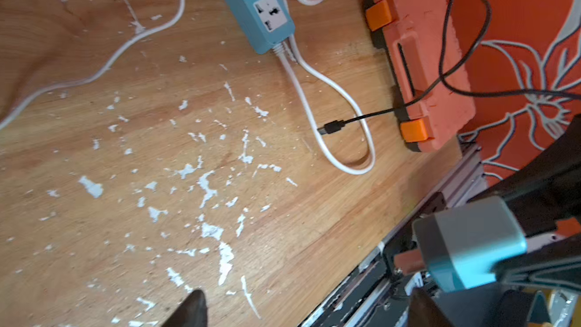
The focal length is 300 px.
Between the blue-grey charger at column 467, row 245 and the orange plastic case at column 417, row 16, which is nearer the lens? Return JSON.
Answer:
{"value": "blue-grey charger"}
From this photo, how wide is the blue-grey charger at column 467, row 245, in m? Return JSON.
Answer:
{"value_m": 0.046}
